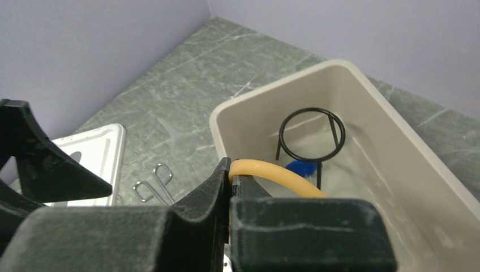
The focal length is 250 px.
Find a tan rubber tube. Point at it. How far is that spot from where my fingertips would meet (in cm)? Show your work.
Where the fingertips would meet: at (234, 165), depth ≈ 14.9 cm
Tan rubber tube: at (252, 167), depth ≈ 11.3 cm
Ahead = object depth − fingertip depth = 11.3 − 14.9 = -3.6 cm
Right of the fingertips ≈ 1.0 cm
Down from the fingertips ≈ -0.4 cm
Distance = √(ahead² + right² + down²) = √((-3.6)² + 1.0² + (-0.4)²) = 3.8 cm
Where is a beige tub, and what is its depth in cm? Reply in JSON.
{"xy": [385, 170], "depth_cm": 33.1}
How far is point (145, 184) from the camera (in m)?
0.481
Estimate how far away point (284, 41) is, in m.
0.606
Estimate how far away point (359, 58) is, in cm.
48.3
